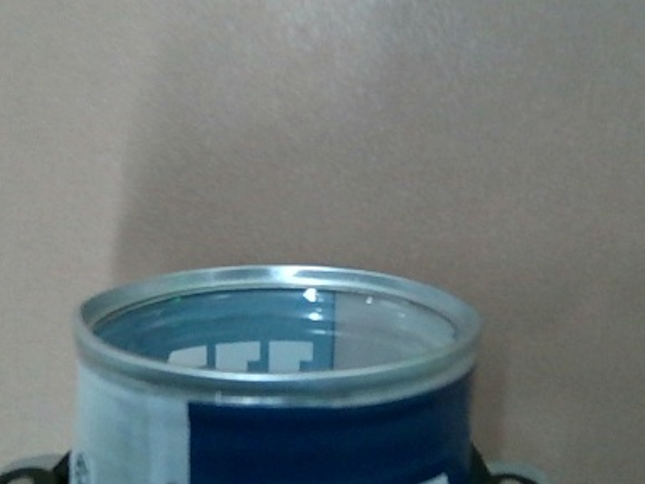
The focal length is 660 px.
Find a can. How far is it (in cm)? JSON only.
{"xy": [275, 432], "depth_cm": 8.5}
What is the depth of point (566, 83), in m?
0.15
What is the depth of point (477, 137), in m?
0.16
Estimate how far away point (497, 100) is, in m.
0.15
